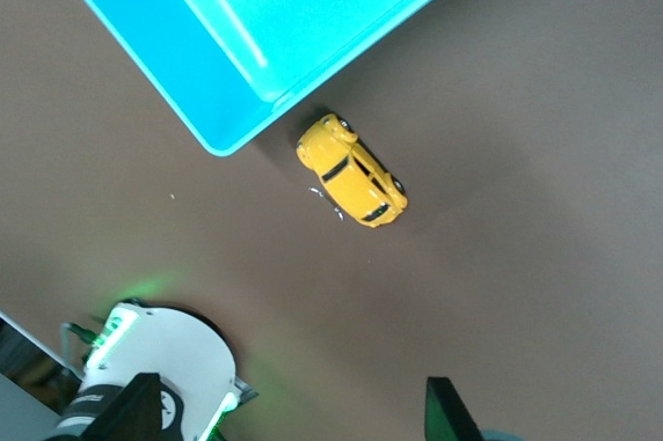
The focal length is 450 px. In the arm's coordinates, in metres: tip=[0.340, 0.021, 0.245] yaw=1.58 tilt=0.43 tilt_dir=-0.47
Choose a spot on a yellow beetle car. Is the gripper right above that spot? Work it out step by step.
Yellow beetle car: at (358, 183)
Where the gripper would land: (365, 185)
Offset right in the image ≈ -0.006 m
Offset up in the image ≈ 0.002 m
Image right, in the arm's axes = (cos(yaw), sin(yaw)) = (cos(1.58), sin(1.58)) = (-0.009, 1.000)
Image up, in the arm's axes = (-sin(yaw), cos(yaw)) = (-1.000, -0.009)
Move = offset right · image right + offset up · image up = -0.006 · (-0.009, 1.000) + 0.002 · (-1.000, -0.009) = (-0.002, -0.006) m
Goal = tip + move = (0.340, 0.021) + (-0.002, -0.006) = (0.338, 0.015) m
Distance to move = √((-0.002)² + (-0.006)²) = 0.006 m
Lined up (within 0.02 m)? 0.006 < 0.02, so yes
